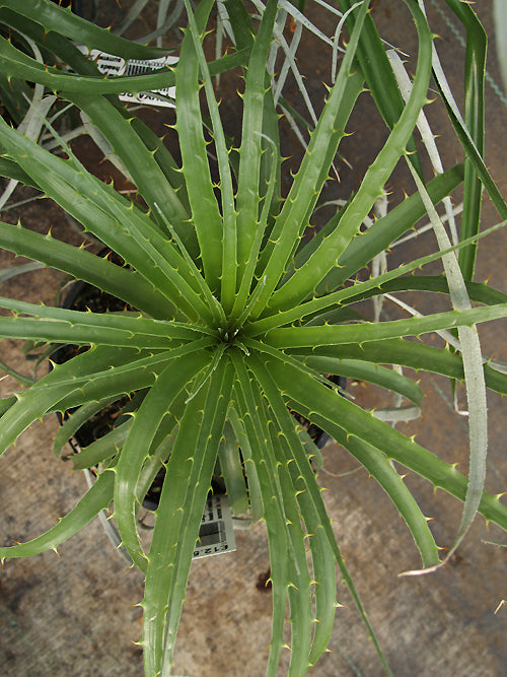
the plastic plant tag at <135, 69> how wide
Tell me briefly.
Approximately 0.042 meters.
